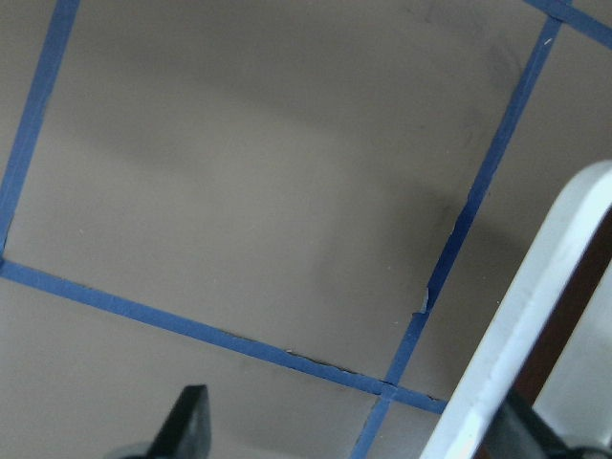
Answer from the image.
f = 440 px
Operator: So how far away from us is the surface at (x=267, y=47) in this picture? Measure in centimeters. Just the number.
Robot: 23.1
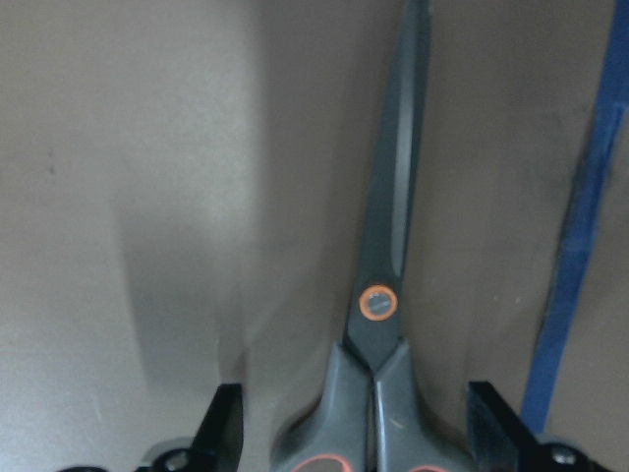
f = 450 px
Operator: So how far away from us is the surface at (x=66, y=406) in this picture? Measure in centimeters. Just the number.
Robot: 14.9
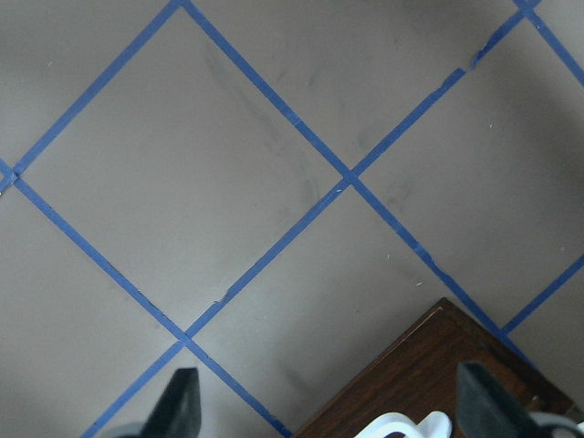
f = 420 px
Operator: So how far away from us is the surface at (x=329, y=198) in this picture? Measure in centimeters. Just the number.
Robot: 43.3
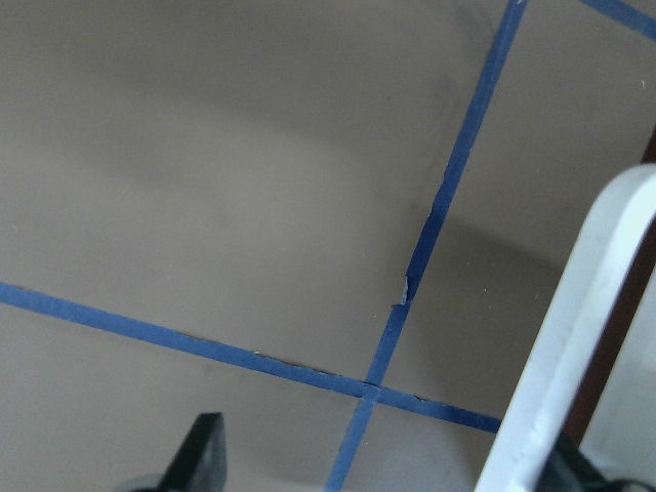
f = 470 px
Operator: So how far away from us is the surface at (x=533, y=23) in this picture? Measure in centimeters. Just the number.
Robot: 25.0
